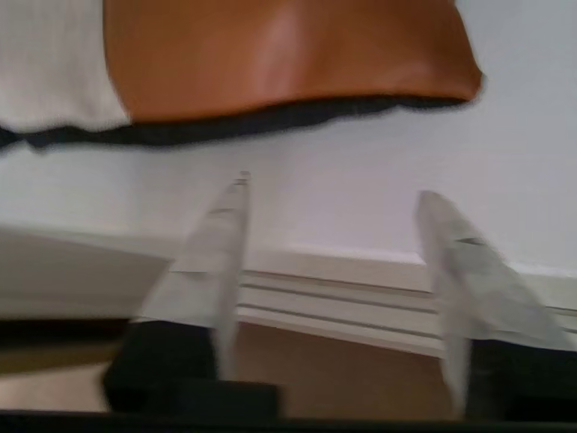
What's the distance to the spot at 338,159 from the camera position? Report lengths in millimeters. Digits only.
=> 285
Could you estimate how far the spot at 394,230 is from the camera? Report lengths in millimeters. Digits only.
=> 252
If I'm looking through this camera, how far away is the spot at 20,340? Report lengths in millimeters. Digits only.
=> 654
Tell me how far into the scene the spot at 75,217 sits, measured from the camera. Report lengths in millimeters. Digits only.
=> 396
Could you tell me how far apart the spot at 338,159 and the spot at 33,29 really are? Report lengths in millimeters. Digits only.
=> 216
How far away does the spot at 503,192 sit from the point where this was shot? Report lengths in millimeters. Digits only.
=> 223
Report the depth value at the spot at 330,234. Report lengths in millimeters. Digits only.
=> 273
